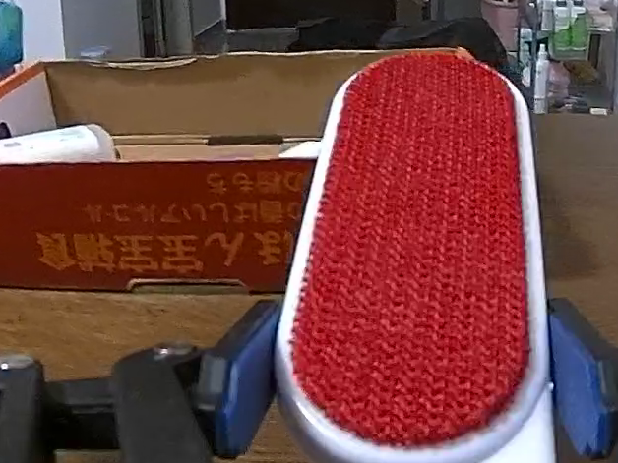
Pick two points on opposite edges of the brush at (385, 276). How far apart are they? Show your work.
Real size: about 4.9 cm
Edges: (288, 280), (544, 270)
Size in pixels = sqrt((544 - 288)^2 + (280 - 270)^2) = 256 px
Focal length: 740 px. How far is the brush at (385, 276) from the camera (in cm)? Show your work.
Distance from the camera = focal length * real size / size in pixels = 740 * 4.9 / 256 = 14.2 cm
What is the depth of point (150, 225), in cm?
32.0
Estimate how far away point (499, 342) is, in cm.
12.4
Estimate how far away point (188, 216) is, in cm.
32.0
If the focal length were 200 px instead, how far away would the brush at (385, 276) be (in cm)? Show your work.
Distance from the camera = focal length * real size / size in pixels = 200 * 4.9 / 256 = 3.8 cm
